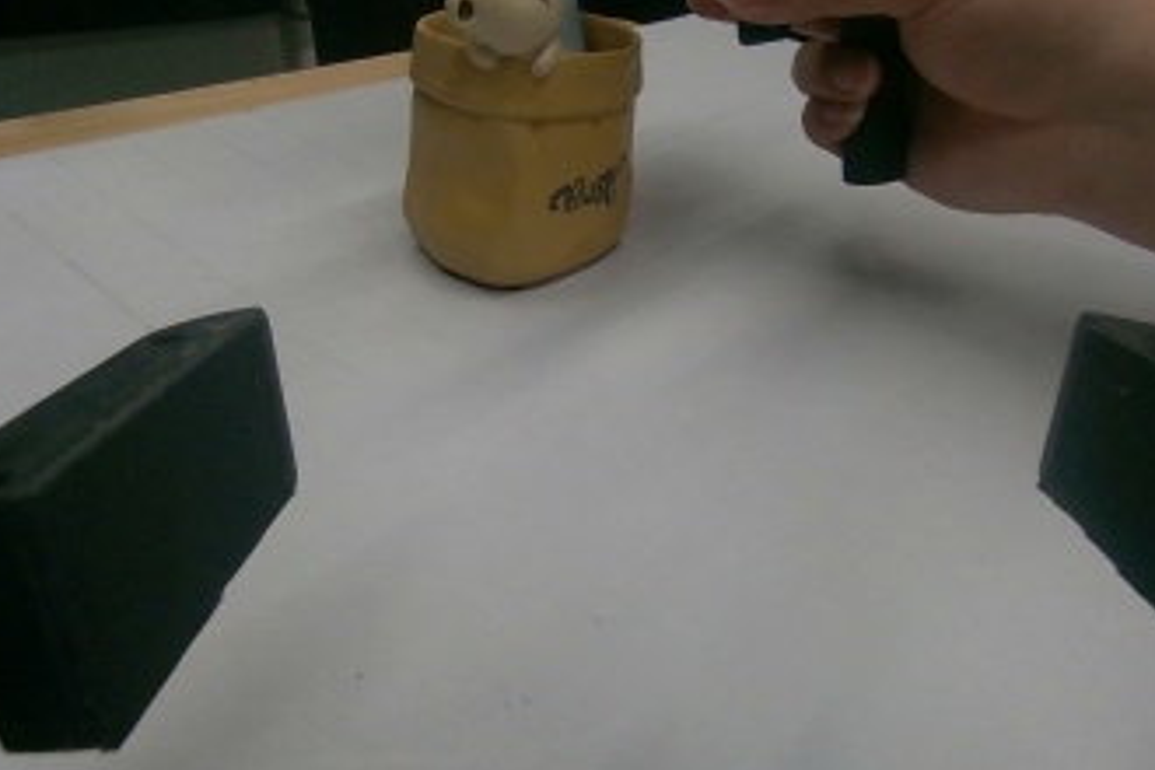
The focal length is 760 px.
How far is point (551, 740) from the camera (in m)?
0.144
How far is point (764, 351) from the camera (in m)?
0.254
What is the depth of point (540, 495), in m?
0.193
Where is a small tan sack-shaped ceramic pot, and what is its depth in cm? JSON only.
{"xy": [519, 183], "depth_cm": 24.3}
